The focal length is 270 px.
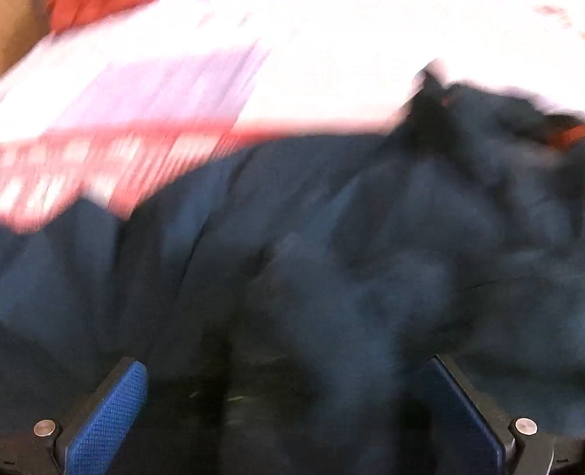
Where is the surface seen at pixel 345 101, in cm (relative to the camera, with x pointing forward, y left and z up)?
(24.5, -5.0, 12.8)

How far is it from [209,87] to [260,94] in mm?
60

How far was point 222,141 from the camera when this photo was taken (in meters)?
0.22

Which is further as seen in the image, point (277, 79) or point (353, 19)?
point (353, 19)

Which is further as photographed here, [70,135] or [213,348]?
[70,135]

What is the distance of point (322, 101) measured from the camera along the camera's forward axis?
244 millimetres

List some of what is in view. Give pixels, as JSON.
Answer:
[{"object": "collar", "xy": [567, 135]}, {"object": "large dark navy jacket", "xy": [331, 244]}]

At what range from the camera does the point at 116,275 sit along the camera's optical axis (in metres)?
0.13

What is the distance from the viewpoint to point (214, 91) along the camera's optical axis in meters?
0.26

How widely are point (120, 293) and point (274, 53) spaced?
312mm

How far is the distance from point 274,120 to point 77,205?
167 mm

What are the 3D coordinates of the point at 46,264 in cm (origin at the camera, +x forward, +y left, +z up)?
(11.8, 13.9, -1.3)

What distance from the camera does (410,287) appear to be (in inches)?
4.65

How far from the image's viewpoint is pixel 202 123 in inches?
9.10

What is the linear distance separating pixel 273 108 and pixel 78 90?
1.040 ft

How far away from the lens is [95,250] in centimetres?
13.3

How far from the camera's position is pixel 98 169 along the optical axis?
207 millimetres

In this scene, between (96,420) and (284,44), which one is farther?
(284,44)
